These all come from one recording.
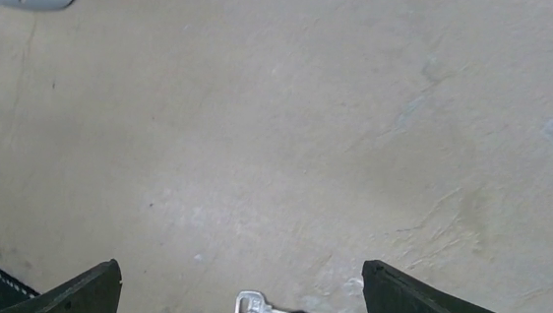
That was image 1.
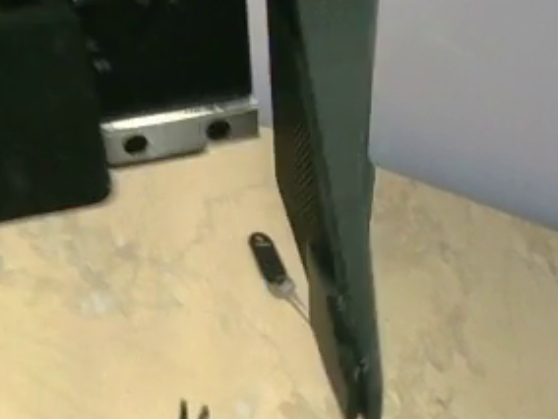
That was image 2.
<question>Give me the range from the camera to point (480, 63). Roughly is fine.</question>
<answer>776 mm.</answer>
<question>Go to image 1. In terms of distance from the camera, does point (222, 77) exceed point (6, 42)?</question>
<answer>No.</answer>
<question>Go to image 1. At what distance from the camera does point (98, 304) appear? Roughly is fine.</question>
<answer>120 mm.</answer>
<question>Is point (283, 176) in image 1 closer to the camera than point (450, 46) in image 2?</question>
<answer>Yes.</answer>
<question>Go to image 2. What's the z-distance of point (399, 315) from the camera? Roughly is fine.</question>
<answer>704 mm.</answer>
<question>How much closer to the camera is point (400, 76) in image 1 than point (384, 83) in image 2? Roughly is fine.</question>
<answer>537 mm.</answer>
